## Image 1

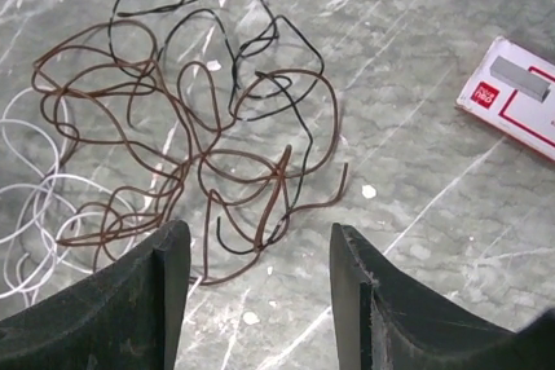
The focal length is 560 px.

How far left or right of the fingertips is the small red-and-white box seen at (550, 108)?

right: 12.7 centimeters

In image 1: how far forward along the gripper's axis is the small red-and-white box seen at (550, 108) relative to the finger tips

10.2 centimeters

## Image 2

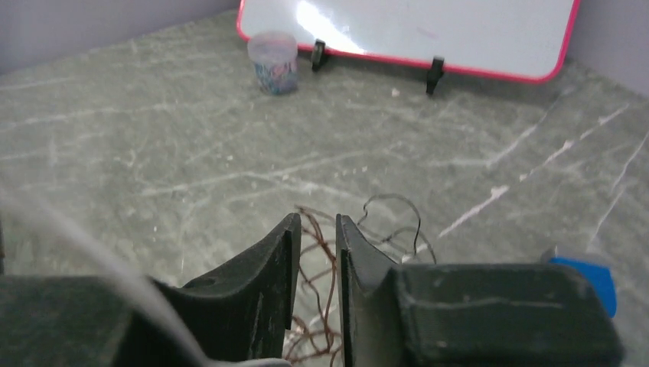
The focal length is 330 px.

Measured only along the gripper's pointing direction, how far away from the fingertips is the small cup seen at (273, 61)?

27.3 centimeters

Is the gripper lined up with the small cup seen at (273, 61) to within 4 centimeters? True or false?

false

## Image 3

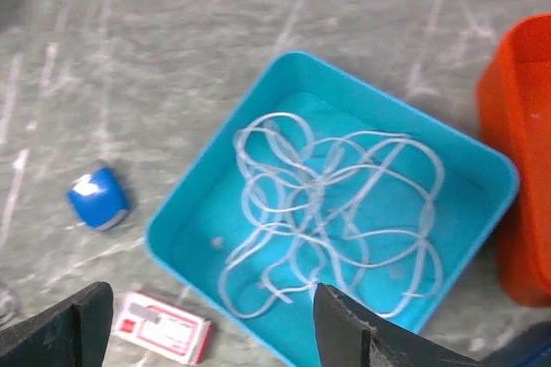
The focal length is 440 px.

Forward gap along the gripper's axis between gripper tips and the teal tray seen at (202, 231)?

15.3 centimeters

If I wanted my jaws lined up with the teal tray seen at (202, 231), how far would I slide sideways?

left: 1.7 centimeters

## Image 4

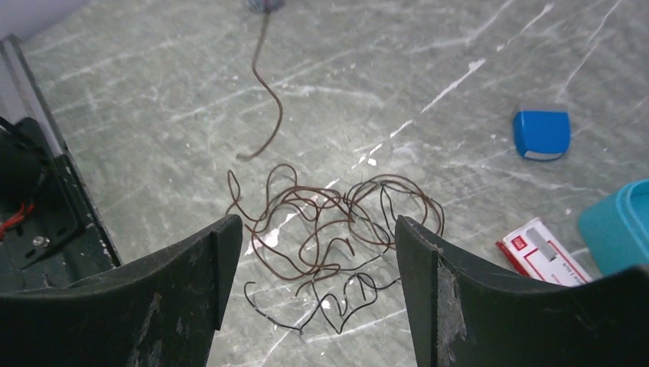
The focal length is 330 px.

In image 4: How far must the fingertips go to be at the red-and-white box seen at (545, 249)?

21.4 centimeters

